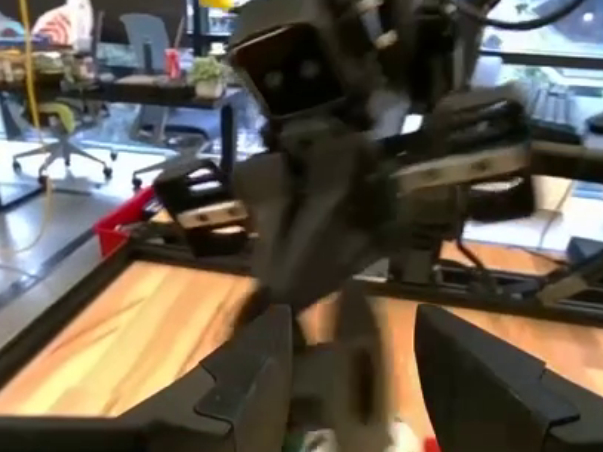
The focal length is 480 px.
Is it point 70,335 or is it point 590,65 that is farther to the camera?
point 590,65

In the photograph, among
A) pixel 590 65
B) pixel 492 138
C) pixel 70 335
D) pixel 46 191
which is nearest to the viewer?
pixel 492 138

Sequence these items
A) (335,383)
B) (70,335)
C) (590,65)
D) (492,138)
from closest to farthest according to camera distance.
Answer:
(335,383)
(492,138)
(70,335)
(590,65)

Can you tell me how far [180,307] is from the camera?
1.795 feet

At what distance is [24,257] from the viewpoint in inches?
90.49

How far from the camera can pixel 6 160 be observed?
127.33 inches

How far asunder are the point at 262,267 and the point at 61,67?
2206mm

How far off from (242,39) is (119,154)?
11.449 ft

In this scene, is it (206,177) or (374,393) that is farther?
(206,177)

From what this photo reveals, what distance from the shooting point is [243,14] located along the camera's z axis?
21.3 centimetres

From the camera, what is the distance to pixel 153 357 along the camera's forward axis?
0.466m

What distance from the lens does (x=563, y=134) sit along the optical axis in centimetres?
83.4

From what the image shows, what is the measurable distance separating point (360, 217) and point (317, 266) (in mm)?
38

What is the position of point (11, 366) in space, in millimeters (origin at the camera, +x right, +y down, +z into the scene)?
(-269, 130, 433)

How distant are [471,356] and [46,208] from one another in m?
3.145

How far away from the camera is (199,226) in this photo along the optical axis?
0.855ft

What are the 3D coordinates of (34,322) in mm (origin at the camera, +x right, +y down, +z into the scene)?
(-272, 98, 481)

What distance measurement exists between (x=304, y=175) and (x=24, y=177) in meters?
3.509

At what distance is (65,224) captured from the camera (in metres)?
2.643

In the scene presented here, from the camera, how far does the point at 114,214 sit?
7.367ft

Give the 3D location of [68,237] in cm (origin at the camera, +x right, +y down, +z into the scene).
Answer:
(-122.2, 6.3, 249.8)

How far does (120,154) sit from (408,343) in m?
3.296

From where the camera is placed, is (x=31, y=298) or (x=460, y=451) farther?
(x=31, y=298)
